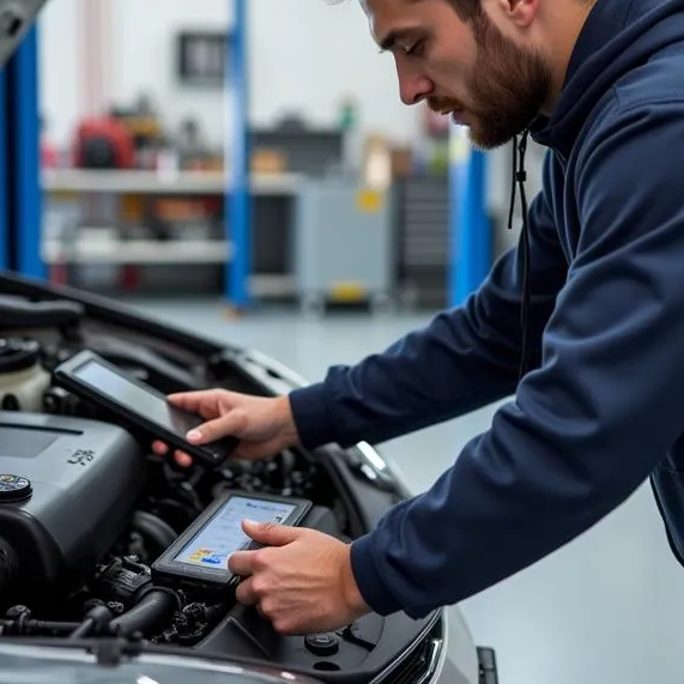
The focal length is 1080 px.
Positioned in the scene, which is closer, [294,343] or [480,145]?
[480,145]

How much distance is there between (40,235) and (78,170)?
15.4 ft

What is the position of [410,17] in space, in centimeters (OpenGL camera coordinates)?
(7, 35, -113)

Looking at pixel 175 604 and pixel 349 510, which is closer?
pixel 175 604

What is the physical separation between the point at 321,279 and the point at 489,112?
667cm

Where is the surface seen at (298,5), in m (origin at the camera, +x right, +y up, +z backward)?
(-0.38, 2.98, -9.37)

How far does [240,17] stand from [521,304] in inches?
254

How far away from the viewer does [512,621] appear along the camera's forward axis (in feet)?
8.63

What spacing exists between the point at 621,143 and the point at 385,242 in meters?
6.95

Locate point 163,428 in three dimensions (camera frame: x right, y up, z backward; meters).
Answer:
(-0.25, -0.12, -1.52)

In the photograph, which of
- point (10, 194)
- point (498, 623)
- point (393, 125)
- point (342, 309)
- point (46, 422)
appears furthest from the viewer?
point (393, 125)

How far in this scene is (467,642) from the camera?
1.37 metres

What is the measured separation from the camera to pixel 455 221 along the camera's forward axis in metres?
5.55

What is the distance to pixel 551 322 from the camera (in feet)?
3.28

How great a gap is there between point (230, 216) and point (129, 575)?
6732mm

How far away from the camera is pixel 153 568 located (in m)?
1.20

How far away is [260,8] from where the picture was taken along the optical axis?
30.6 ft

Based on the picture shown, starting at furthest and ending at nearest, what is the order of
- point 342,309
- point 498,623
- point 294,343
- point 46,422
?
point 342,309 > point 294,343 > point 498,623 > point 46,422

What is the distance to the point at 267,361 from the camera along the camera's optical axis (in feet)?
6.28

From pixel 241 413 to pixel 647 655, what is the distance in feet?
4.55

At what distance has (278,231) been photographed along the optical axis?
9.03 m

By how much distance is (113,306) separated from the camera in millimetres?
2011
